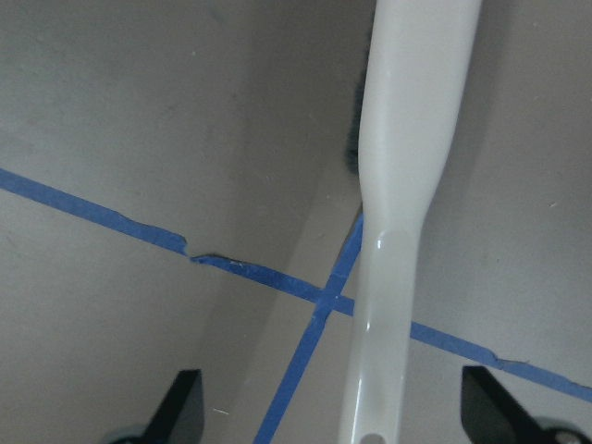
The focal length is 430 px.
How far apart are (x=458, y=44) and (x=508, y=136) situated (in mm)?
79

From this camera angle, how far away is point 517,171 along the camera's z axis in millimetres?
227

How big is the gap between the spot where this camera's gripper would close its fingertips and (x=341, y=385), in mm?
103

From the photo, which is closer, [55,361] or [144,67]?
[144,67]

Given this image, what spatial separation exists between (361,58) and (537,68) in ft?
0.295

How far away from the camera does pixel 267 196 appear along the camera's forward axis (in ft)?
0.739

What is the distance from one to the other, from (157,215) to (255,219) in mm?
52

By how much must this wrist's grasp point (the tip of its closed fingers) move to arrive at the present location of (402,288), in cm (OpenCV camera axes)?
(3.9, -2.6, 5.2)

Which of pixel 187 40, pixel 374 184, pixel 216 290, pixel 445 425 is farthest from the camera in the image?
pixel 445 425

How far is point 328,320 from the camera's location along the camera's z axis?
9.60 inches

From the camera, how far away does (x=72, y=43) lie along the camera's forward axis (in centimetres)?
20.4

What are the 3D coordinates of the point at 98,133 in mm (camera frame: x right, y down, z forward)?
(-102, -43, 214)

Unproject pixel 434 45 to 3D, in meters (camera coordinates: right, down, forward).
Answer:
(0.050, -0.066, 0.161)

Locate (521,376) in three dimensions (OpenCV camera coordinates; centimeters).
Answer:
(13.3, 9.6, 25.8)

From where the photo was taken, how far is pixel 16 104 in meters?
0.209

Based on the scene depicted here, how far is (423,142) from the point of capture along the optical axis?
0.567ft

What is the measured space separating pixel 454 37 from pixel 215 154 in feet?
0.402

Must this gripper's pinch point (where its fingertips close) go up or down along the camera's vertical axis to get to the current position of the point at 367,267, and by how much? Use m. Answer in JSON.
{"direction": "up", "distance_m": 0.036}

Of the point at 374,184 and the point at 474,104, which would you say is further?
the point at 474,104

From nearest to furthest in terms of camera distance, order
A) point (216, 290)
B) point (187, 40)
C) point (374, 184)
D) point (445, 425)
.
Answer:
point (374, 184)
point (187, 40)
point (216, 290)
point (445, 425)

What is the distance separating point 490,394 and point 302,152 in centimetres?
14.0

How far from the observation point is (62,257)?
22.9 cm

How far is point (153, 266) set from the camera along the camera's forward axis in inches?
9.14

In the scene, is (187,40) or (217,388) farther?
(217,388)

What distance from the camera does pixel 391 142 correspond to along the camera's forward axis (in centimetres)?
16.9

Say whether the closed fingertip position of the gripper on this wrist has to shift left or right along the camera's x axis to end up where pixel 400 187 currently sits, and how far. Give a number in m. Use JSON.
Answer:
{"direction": "right", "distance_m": 0.031}

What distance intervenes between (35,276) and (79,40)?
125mm
